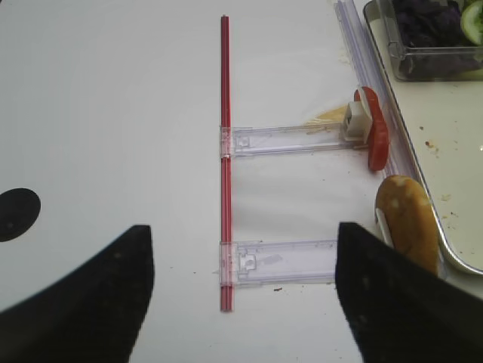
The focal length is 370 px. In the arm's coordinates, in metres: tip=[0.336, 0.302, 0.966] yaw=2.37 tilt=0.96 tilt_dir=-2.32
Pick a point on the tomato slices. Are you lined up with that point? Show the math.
Tomato slices: at (375, 136)
Going straight down, the gripper lands at: (251, 346)
Gap right in the picture ≈ 0.125 m
Gap up in the picture ≈ 0.176 m
Picture right, in the arm's axes = (cos(yaw), sin(yaw)) = (cos(2.37), sin(2.37)) = (-0.717, 0.697)
Picture up, in the arm's axes = (-sin(yaw), cos(yaw)) = (-0.697, -0.717)
Move = gap right × picture right + gap up × picture up = 0.125 × (-0.717, 0.697) + 0.176 × (-0.697, -0.717) = (-0.212, -0.039) m
New position = tip + move = (0.336, 0.302) + (-0.212, -0.039) = (0.124, 0.263) m
Distance to move = √((-0.212)² + (-0.039)²) = 0.216 m
Lined up (within 0.02 m)? 0.216 ≥ 0.02, so no
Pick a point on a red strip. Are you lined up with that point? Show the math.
Red strip: at (224, 162)
Going straight down, the gripper lands at: (251, 346)
Gap right in the picture ≈ -0.024 m
Gap up in the picture ≈ 0.179 m
Picture right, in the arm's axes = (cos(yaw), sin(yaw)) = (cos(2.37), sin(2.37)) = (-0.717, 0.697)
Picture up, in the arm's axes = (-sin(yaw), cos(yaw)) = (-0.697, -0.717)
Move = gap right × picture right + gap up × picture up = -0.024 × (-0.717, 0.697) + 0.179 × (-0.697, -0.717) = (-0.108, -0.145) m
New position = tip + move = (0.336, 0.302) + (-0.108, -0.145) = (0.228, 0.157) m
Distance to move = √((-0.108)² + (-0.145)²) = 0.181 m
Lined up (within 0.02 m)? 0.181 ≥ 0.02, so no
